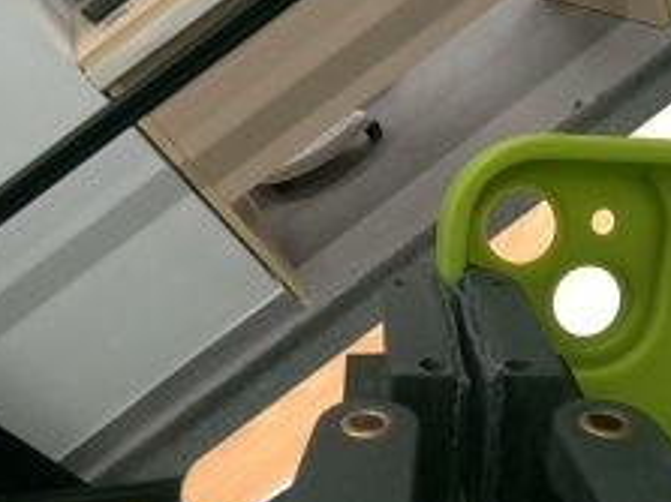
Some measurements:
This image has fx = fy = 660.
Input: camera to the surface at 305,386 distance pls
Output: It's about 21 in away.
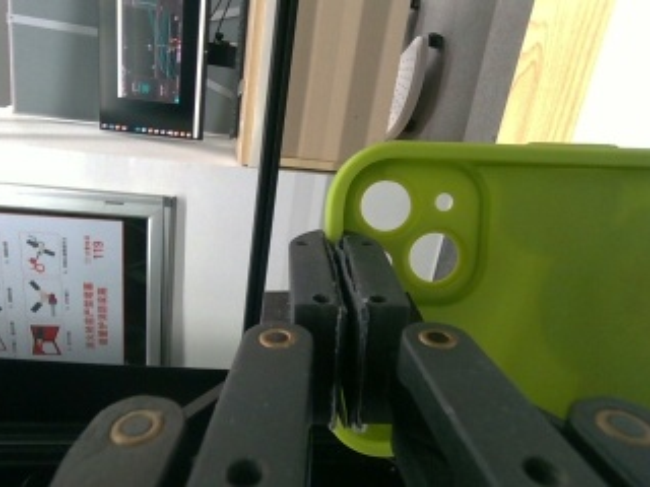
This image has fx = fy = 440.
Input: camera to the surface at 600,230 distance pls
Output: It's about 4 in away.
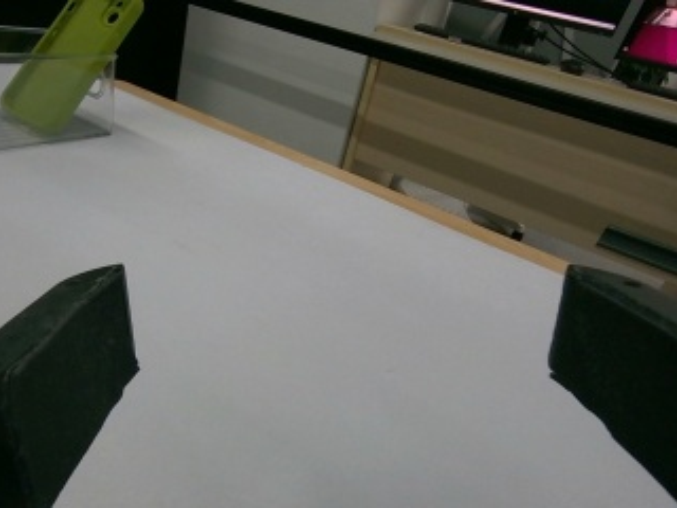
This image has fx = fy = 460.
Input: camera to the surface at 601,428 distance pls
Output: It's about 10 in away.
